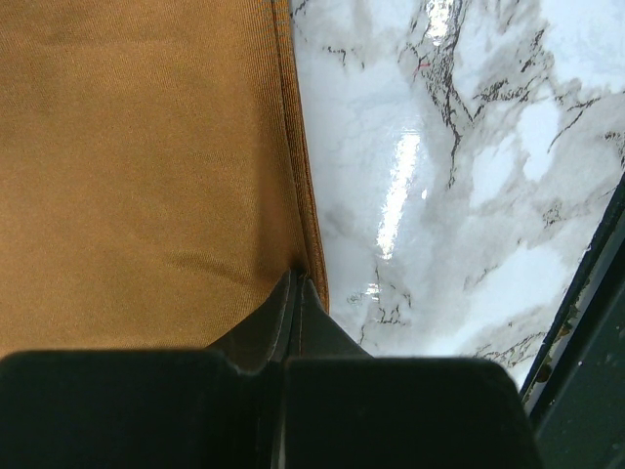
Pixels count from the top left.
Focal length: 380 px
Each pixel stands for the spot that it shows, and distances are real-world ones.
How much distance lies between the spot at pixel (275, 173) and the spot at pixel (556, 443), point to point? 19.3 centimeters
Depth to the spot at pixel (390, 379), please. 3.2 centimeters
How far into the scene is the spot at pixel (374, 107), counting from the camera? 12.8 centimeters
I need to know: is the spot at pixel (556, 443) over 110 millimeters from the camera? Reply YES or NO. YES
